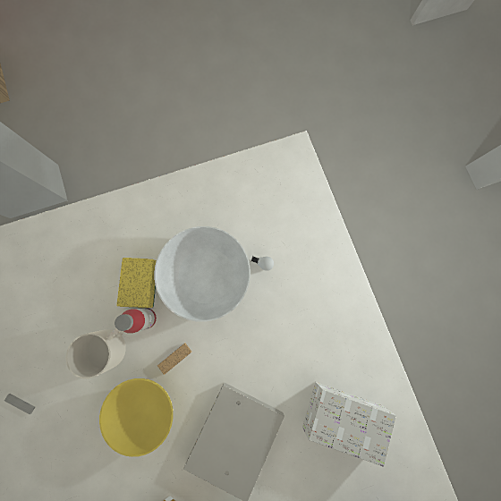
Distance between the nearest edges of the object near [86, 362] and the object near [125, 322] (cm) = 0.7
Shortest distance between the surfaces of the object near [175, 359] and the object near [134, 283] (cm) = 11.0
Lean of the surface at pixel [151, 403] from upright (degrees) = 89
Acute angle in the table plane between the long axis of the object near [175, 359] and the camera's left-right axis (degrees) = 39
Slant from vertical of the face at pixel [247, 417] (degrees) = 90
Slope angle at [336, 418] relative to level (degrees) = 0
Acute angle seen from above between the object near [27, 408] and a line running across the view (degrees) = 26
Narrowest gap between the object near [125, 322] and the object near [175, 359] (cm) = 7.6
